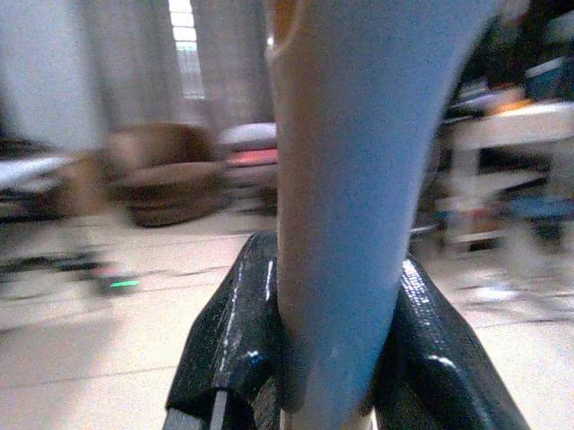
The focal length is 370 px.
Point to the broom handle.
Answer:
[359,178]

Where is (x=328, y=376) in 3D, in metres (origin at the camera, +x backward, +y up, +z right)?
(-0.063, -0.028, 0.007)

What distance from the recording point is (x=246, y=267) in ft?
0.236

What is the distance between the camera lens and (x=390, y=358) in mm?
65

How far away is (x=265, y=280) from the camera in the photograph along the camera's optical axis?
67 mm

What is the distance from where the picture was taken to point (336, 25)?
0.164 ft

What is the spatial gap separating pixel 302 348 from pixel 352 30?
0.160 ft

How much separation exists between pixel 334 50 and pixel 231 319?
4.7cm

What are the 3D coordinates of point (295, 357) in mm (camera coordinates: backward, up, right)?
(-61, -24, 1)

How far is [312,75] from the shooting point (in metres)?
0.057

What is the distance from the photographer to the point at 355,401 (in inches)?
2.67

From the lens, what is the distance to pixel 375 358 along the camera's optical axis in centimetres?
6.5

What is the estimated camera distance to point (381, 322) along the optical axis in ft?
0.201
